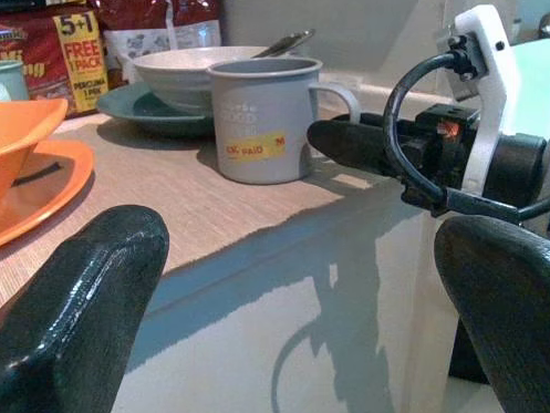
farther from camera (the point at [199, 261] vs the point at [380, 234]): the point at [380, 234]
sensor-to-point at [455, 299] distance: 0.097 m
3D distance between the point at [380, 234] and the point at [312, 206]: 0.141 m
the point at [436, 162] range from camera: 0.259 m
